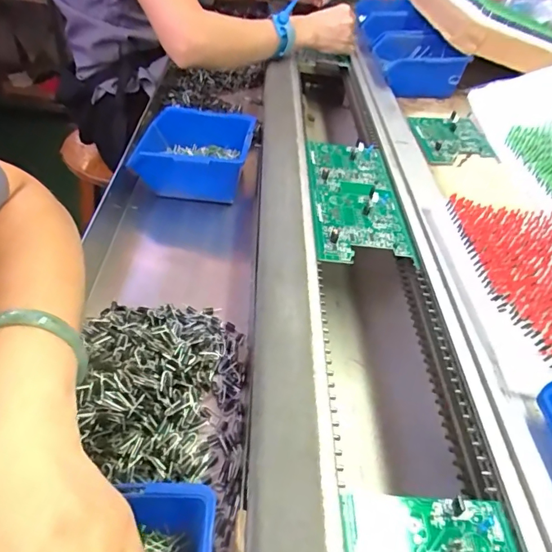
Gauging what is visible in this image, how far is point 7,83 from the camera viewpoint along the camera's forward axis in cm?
178.0

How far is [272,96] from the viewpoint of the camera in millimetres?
604

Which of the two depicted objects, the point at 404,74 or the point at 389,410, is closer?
the point at 389,410

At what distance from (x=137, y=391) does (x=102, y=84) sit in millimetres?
603

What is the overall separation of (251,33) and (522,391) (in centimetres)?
57.0

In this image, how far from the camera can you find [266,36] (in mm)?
631

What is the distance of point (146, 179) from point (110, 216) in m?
0.06

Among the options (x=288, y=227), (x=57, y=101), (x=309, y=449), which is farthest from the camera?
(x=57, y=101)

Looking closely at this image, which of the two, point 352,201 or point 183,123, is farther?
point 183,123

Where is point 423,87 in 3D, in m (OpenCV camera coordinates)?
(0.245, -0.312, 0.724)

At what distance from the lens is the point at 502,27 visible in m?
0.67

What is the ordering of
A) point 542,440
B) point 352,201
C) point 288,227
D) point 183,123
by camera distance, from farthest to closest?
point 183,123, point 352,201, point 288,227, point 542,440

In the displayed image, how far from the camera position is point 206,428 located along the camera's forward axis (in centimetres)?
31.9

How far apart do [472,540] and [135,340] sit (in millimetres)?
258

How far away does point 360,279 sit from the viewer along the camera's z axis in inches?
20.95

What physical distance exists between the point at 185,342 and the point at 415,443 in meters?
0.22

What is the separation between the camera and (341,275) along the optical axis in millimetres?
538

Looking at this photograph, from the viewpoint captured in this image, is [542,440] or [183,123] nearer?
[542,440]

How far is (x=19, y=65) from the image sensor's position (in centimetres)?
187.4

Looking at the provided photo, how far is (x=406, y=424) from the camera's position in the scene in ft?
1.31

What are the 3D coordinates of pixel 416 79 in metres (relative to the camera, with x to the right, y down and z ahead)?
(0.229, -0.320, 0.713)

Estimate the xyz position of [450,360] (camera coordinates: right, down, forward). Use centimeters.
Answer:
(13.2, 6.4, 33.0)

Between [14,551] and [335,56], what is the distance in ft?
2.60
